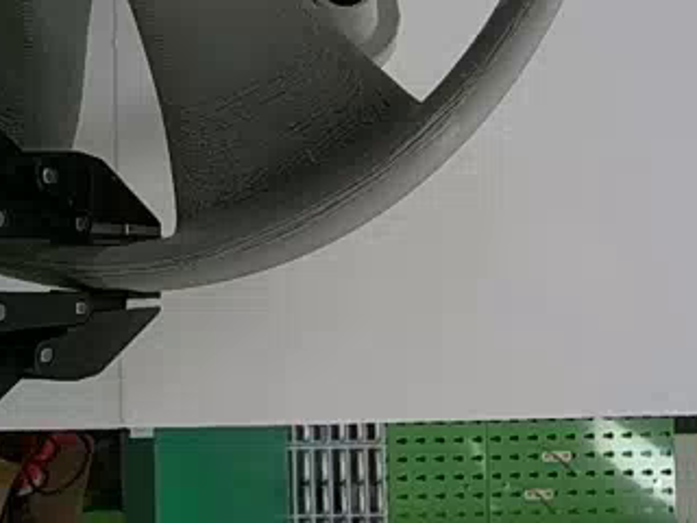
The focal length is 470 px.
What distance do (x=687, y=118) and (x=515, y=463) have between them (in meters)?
1.073

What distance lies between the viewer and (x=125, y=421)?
1.271 ft

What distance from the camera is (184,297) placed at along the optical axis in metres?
0.390

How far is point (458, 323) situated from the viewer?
0.383 metres

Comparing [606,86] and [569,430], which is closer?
[606,86]

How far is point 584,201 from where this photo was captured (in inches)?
15.10

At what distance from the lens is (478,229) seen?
0.385 metres

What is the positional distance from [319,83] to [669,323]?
0.378 m

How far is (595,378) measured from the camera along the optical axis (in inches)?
14.94

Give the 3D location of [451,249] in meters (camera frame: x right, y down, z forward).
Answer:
(0.084, -0.010, 0.385)

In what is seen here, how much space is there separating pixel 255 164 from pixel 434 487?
1.281 m

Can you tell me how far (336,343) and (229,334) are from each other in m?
0.088

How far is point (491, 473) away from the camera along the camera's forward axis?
4.023 feet

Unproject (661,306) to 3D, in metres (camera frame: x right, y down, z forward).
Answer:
(0.255, 0.036, 0.380)

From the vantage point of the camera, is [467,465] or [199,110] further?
[467,465]

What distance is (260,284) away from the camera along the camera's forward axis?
38.8 cm

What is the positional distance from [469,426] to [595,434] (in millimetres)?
331

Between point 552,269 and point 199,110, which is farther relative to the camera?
point 552,269

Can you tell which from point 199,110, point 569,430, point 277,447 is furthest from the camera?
point 569,430

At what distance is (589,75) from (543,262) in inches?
6.30

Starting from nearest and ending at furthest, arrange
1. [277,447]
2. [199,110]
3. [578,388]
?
[199,110] < [578,388] < [277,447]

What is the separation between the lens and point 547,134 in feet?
1.266

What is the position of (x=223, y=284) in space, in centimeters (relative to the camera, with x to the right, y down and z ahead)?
(-10.4, 1.9, 38.9)
